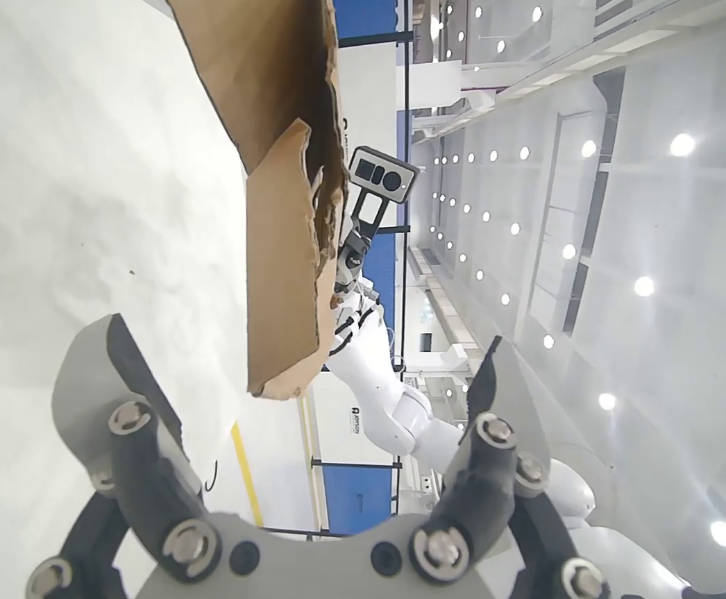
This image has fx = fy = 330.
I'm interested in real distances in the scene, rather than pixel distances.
The Euclidean distance from the spot at <214, 245> to the spot at <146, 190> measures 6.4 inches.
Between the spot at <596, 271> and the spot at <214, 245>, the one closer to the camera is the spot at <214, 245>.
The spot at <0, 453> sits 6.5 inches from the camera.
